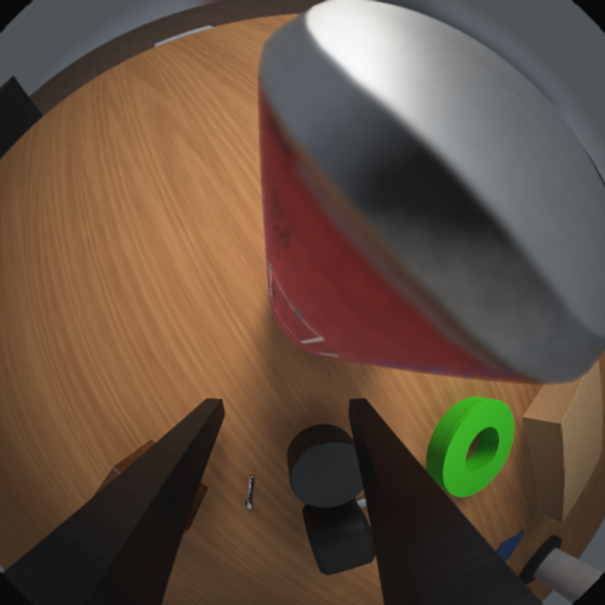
The arm brings its fingertips to the can at <425, 202> by translating the gripper 0.6 inches to the right, 2.7 inches up and 3.2 inches back.
From the end effector fingertips to the plug it is 2.7 inches.
From the end effector fingertips to the bolt it is 2.4 inches.
In the photo, the roll of tape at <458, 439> is found to the right of the gripper.
In the left-right direction, the cylinder at <323, 467> is displaced from the claw by 0.7 inches to the right.
